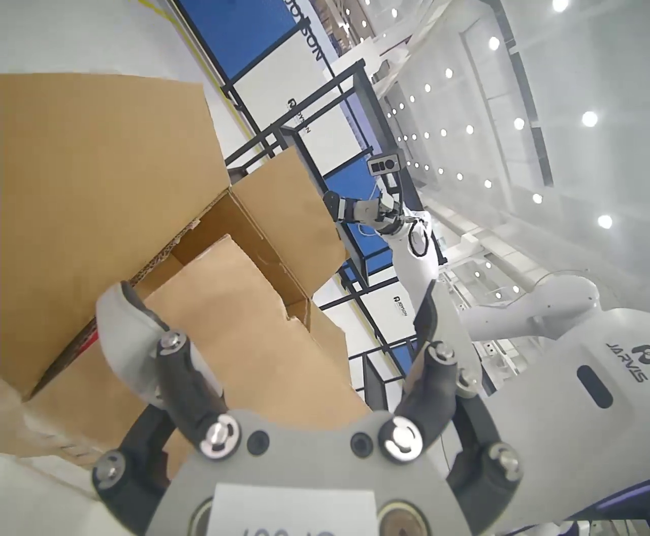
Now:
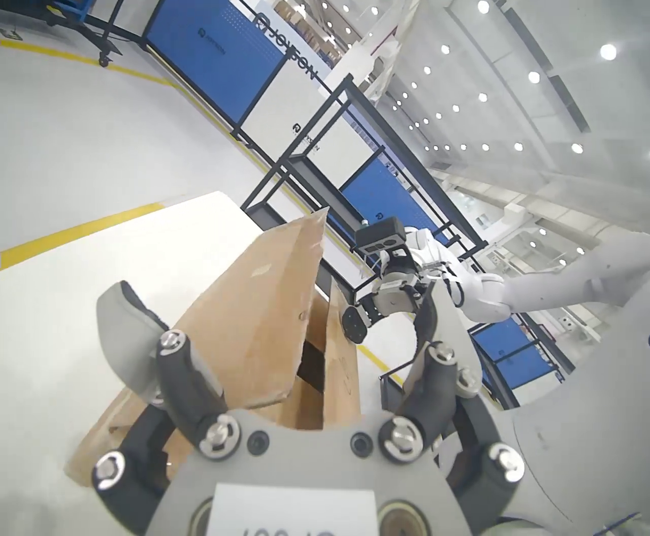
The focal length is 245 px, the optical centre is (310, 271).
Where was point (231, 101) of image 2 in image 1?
[229, 55]
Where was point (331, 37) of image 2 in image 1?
[346, 25]
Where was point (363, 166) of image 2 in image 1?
[349, 161]
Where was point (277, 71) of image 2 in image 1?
[284, 39]
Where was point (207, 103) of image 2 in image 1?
[202, 49]
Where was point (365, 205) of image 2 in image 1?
hidden
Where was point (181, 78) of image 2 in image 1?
[180, 14]
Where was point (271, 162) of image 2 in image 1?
[257, 130]
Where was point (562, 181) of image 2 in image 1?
[516, 224]
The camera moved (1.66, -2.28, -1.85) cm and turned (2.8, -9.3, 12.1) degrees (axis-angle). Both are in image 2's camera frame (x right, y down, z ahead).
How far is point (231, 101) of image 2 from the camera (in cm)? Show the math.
Same point in image 1: (229, 55)
Lens distortion: too large to triangulate
Estimated depth ≈ 266.6 cm
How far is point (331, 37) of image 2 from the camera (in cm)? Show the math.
Same point in image 1: (346, 25)
Lens distortion: too large to triangulate
Estimated depth ≈ 413.4 cm
